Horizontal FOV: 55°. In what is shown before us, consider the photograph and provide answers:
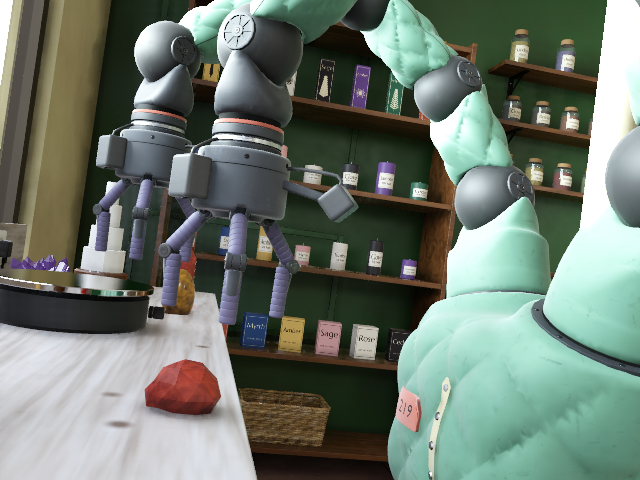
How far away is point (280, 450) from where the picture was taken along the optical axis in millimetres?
2339

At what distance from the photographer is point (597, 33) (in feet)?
9.632

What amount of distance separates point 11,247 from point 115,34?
1.354m

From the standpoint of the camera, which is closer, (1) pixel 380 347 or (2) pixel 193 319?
(2) pixel 193 319

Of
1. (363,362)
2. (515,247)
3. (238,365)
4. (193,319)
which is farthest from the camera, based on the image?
(238,365)

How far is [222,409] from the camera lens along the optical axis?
58.6 cm

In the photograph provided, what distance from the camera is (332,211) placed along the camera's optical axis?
1.679 ft

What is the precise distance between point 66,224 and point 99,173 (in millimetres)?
331

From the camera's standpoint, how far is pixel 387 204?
2588 millimetres

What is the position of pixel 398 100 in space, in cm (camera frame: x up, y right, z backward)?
(57.4, 32.3, -252.9)

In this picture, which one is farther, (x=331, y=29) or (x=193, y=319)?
(x=331, y=29)

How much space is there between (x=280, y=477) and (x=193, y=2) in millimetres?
1824

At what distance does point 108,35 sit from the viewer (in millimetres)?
2516

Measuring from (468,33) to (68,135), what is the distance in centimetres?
179.4

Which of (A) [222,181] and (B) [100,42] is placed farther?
(B) [100,42]

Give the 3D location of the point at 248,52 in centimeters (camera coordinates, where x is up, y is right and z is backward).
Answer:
(15.8, -6.0, -51.9)

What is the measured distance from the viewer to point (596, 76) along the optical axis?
115.58 inches

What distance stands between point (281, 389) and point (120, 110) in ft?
4.444

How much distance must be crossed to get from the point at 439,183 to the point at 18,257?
166.7cm

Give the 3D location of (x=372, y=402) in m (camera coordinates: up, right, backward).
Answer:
(-0.723, 0.234, -2.734)

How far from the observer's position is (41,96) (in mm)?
1813

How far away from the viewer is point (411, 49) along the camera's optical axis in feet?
2.961

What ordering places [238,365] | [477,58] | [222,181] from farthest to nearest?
[477,58], [238,365], [222,181]
